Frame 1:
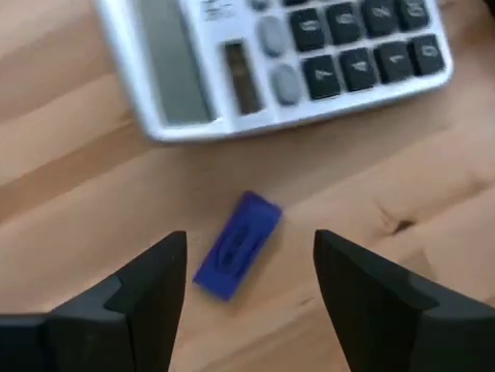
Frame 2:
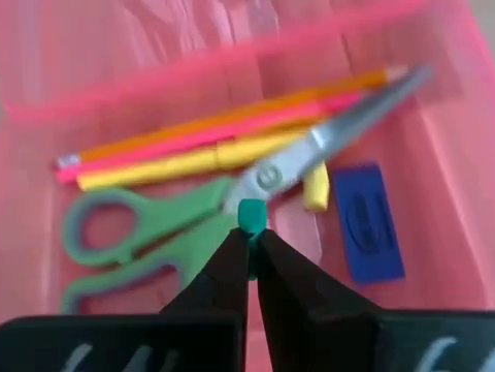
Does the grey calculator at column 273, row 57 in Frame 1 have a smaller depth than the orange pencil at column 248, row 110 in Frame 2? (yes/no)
yes

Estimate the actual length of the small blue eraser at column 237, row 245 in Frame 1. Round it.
0.05 m

